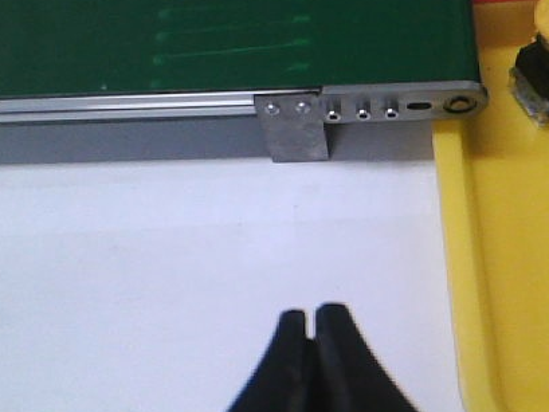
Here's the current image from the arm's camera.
In this image, the depth of point (x=396, y=193) is roughly 367 millimetres.
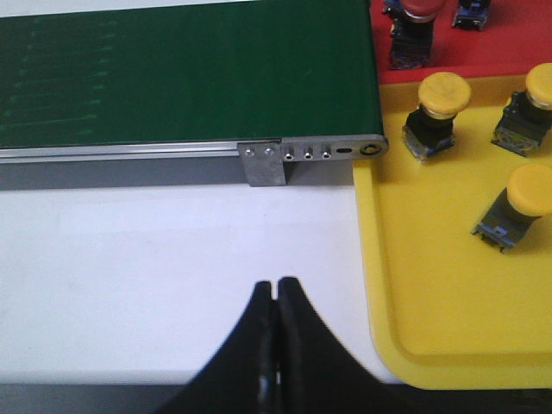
In this image, the depth of point (x=283, y=143) is roughly 319 millimetres.
